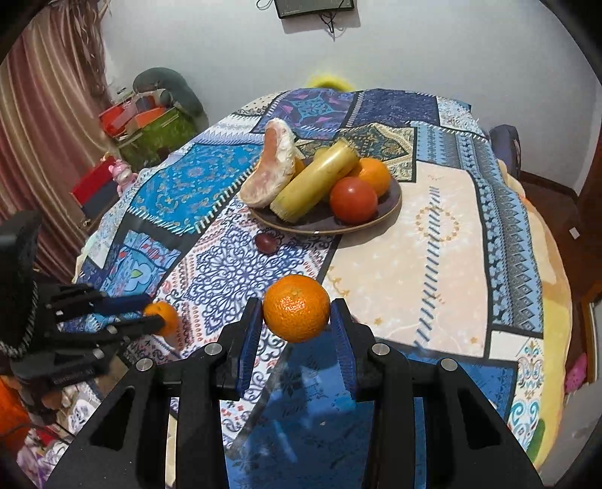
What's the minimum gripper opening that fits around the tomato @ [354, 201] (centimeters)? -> 4.9 centimeters
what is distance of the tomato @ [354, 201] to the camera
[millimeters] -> 219 millimeters
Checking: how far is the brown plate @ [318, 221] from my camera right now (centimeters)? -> 25.5 centimeters
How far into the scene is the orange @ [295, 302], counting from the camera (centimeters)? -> 11.0 centimeters
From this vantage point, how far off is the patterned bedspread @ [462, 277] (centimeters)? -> 18.4 centimeters
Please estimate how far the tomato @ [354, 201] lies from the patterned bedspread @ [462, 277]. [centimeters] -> 13.6 centimeters
